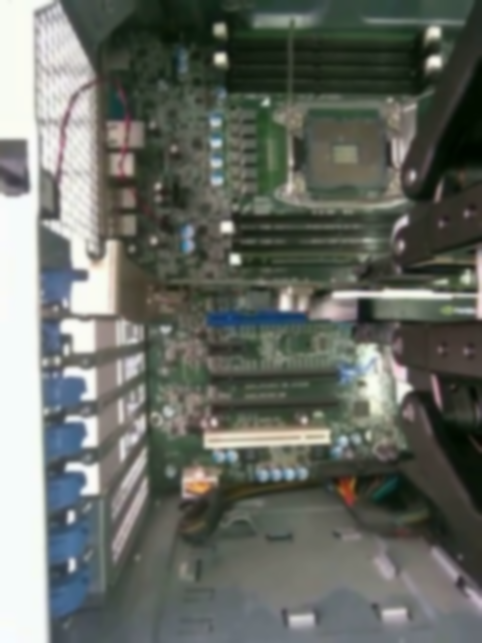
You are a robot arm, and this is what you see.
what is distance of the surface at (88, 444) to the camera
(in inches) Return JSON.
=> {"estimate_in": 6.6}
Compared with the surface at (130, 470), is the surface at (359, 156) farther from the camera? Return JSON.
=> {"estimate": true}
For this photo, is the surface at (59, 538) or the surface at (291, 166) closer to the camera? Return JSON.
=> {"estimate": "surface at (59, 538)"}
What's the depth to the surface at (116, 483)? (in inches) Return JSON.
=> {"estimate_in": 7.6}
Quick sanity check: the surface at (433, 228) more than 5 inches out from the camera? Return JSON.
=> {"estimate": false}
